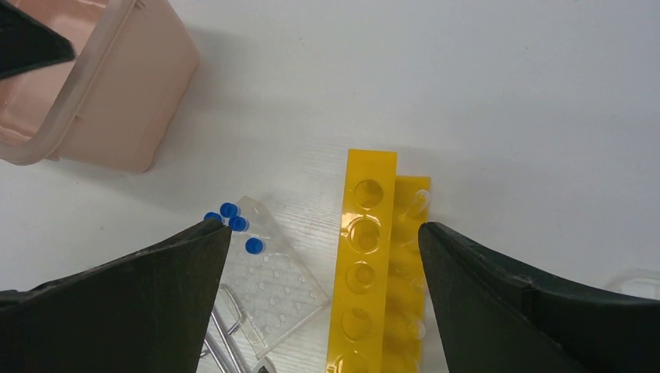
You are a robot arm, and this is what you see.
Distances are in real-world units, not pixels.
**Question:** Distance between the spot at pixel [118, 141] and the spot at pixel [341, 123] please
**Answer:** 0.223 m.

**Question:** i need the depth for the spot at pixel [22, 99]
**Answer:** 0.439 m.

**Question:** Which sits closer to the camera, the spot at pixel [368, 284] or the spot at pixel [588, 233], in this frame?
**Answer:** The spot at pixel [368, 284].

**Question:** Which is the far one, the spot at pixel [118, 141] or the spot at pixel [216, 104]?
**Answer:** The spot at pixel [216, 104].

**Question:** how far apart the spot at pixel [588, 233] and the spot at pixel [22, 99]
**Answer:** 0.678 m.

